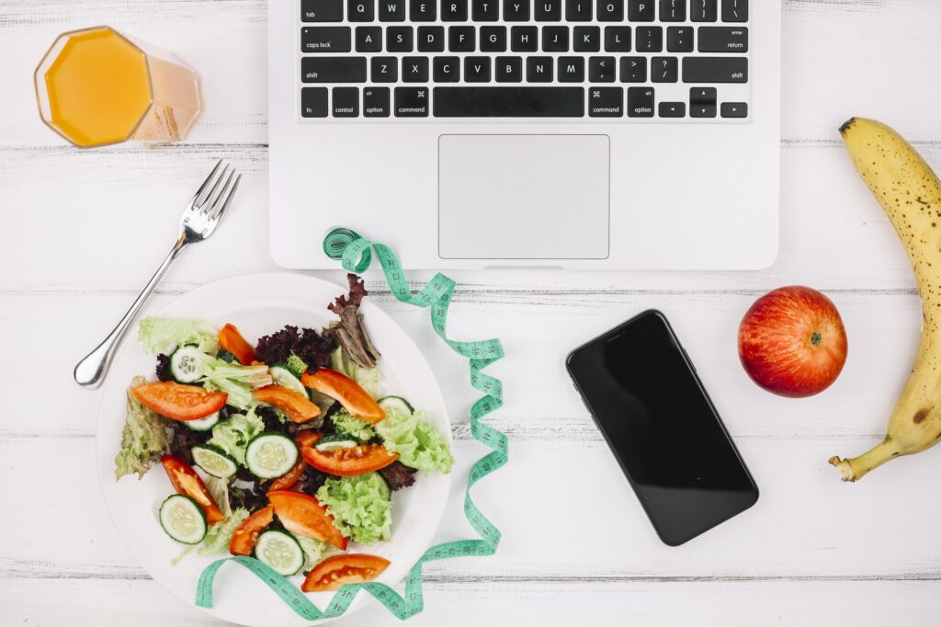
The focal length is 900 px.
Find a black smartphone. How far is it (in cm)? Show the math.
Pixel: (662, 428)
Opposite edges: (611, 330), (716, 524)
Size in the image = √((716 − 611)² + (524 − 330)²) = 221 px
Real size ≈ 14.2 cm
Distance = focal length × real size / size in the image = 900 × 14.2 / 221 = 57.8 cm
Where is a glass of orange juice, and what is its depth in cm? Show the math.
Pixel: (116, 90)
Opposite edges: (35, 75), (200, 104)
Size in the image = √((200 − 35)² + (104 − 75)²) = 168 px
Real size ≈ 9.7 cm
Distance = focal length × real size / size in the image = 900 × 9.7 / 168 = 52.0 cm
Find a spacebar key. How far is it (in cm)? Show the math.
Pixel: (507, 102)
Opposite edges: (432, 102), (584, 104)
Size in the image = √((584 − 432)² + (104 − 102)²) = 152 px
Real size ≈ 9.2 cm
Distance = focal length × real size / size in the image = 900 × 9.2 / 152 = 54.5 cm
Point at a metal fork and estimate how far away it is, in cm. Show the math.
Pixel: (189, 234)
Opposite edges: (82, 385), (234, 168)
Size in the image = √((234 − 82)² + (385 − 168)²) = 265 px
Real size ≈ 17.0 cm
Distance = focal length × real size / size in the image = 900 × 17.0 / 265 = 57.7 cm
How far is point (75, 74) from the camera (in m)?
0.52
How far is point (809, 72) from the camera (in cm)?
57.5
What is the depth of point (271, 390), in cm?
55.9
